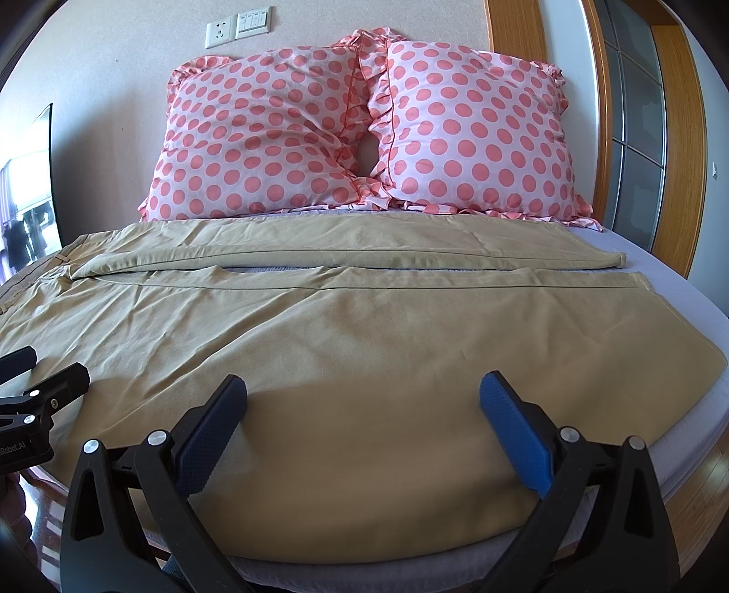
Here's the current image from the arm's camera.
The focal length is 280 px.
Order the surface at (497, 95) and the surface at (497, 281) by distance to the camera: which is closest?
surface at (497, 281)
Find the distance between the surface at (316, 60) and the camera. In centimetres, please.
40.0
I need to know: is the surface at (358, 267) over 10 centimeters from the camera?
yes
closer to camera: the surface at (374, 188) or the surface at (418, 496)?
surface at (418, 496)
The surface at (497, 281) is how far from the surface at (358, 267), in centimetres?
11.2
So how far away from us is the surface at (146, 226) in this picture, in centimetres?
38.7
